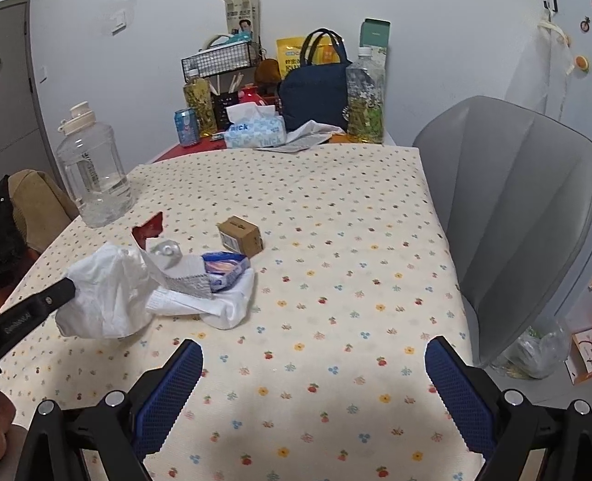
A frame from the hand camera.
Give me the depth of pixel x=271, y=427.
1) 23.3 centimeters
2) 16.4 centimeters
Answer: 2
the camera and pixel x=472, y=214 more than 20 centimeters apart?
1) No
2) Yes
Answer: 2
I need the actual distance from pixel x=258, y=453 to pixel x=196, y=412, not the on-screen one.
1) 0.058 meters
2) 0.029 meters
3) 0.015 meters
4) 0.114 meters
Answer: 1
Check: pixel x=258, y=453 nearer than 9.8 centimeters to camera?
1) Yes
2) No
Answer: 2
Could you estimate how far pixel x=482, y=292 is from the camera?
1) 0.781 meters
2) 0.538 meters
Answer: 2
